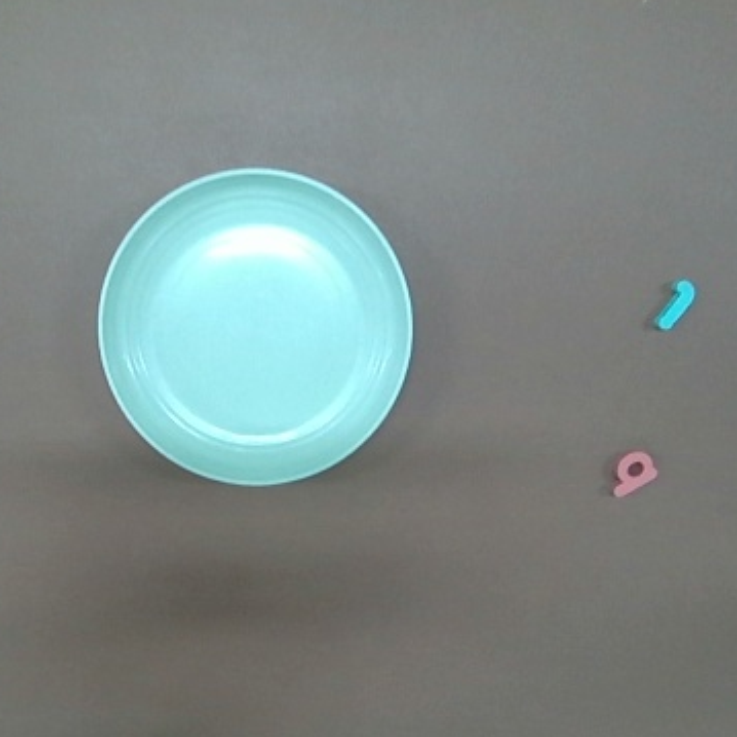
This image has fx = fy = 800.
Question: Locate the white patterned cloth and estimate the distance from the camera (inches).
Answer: Not found

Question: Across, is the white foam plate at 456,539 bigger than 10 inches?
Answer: Not in this picture

Question: How far away from the viewer does the green plate at 259,329 sit? [inches] No need to be exact.
Answer: 20

